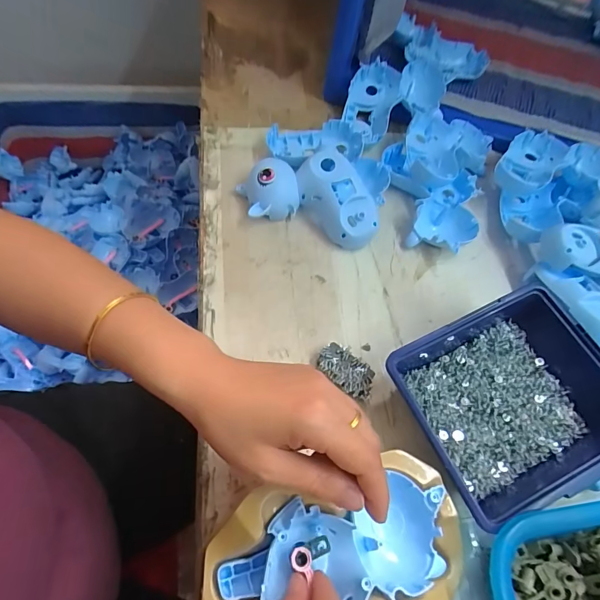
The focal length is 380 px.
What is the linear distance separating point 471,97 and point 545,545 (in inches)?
22.24

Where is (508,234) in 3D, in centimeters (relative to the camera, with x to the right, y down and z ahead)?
(24.7, -7.8, 45.4)

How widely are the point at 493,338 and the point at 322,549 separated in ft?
0.77

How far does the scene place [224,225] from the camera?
0.43 metres

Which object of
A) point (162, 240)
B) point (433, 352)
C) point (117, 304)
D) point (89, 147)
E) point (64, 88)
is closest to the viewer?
point (117, 304)

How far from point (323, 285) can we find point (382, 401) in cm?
13.4

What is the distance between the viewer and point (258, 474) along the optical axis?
214mm

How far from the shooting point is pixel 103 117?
993 millimetres

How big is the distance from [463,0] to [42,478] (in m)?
1.03

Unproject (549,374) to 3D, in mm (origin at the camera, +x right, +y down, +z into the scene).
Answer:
(226, 67, 347)

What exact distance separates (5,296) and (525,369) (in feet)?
1.38

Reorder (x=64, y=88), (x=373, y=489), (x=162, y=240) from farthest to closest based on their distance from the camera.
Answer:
1. (x=64, y=88)
2. (x=162, y=240)
3. (x=373, y=489)

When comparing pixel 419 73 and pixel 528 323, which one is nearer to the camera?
pixel 528 323

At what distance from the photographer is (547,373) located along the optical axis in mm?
348

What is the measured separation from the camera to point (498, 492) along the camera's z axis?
30.5 centimetres

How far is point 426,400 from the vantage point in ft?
1.12

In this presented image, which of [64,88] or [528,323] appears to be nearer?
[528,323]

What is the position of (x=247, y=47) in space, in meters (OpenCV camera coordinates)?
(-0.084, -0.405, 0.616)

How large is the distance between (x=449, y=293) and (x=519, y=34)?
2.041ft

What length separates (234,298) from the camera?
383mm

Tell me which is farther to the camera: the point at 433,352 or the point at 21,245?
the point at 433,352

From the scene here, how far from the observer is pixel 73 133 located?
101.6 centimetres

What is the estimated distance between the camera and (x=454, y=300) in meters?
0.42
